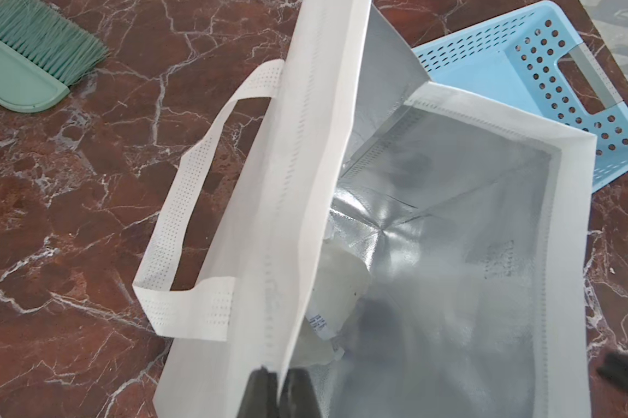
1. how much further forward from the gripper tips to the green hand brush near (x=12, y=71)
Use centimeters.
33.8 cm
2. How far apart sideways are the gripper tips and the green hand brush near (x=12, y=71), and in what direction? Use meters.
Left: 0.286 m
